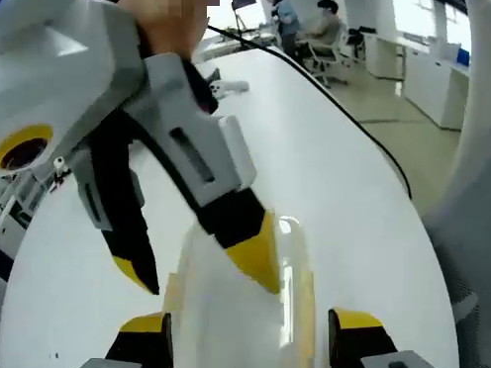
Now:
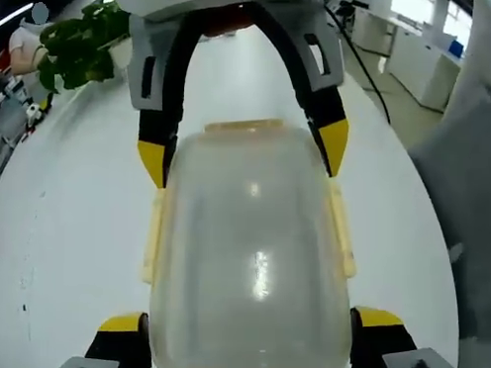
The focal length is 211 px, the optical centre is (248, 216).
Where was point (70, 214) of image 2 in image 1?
[99, 287]
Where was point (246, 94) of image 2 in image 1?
[258, 172]
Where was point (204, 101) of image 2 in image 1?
hidden
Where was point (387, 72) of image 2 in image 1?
[404, 98]
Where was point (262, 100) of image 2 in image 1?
[274, 180]
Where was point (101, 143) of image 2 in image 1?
hidden
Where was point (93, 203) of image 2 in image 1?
[119, 283]
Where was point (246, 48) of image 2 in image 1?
[259, 109]
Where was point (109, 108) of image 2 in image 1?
hidden
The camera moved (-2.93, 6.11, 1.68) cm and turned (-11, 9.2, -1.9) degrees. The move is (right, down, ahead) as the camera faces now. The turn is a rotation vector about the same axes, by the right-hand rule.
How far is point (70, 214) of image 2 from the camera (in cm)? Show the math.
Match in image 1: (99, 287)
Lens distortion: too large to triangulate
Depth by eye: about 21.6 cm
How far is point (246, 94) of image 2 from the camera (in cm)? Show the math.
Match in image 1: (258, 172)
Lens distortion: too large to triangulate
Depth by eye: about 29.1 cm
